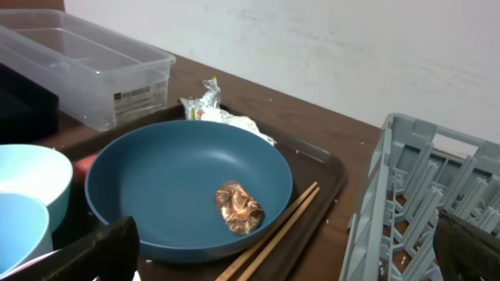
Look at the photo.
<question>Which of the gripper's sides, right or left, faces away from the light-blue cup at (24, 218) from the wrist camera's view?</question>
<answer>Right</answer>
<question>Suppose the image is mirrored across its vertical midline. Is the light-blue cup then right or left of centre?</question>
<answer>Right</answer>
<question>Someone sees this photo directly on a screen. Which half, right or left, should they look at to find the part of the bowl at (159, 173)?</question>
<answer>Left</answer>
